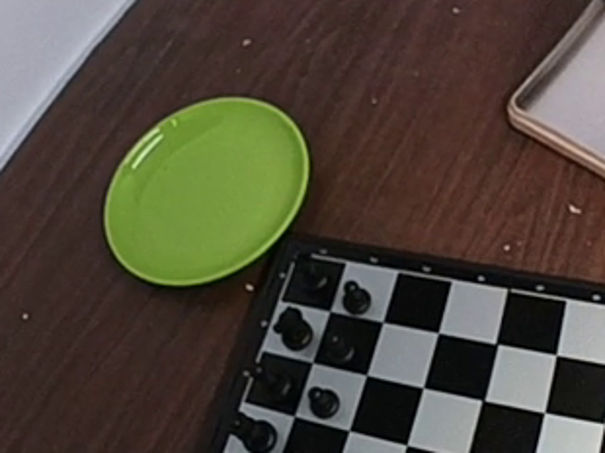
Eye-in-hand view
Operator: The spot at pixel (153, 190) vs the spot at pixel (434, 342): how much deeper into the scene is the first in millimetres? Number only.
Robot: 124
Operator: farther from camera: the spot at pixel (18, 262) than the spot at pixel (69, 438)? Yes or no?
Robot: Yes
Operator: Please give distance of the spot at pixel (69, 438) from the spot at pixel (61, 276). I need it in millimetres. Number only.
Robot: 125
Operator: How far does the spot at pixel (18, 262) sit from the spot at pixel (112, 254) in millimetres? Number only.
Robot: 90
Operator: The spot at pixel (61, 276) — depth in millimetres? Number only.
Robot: 463
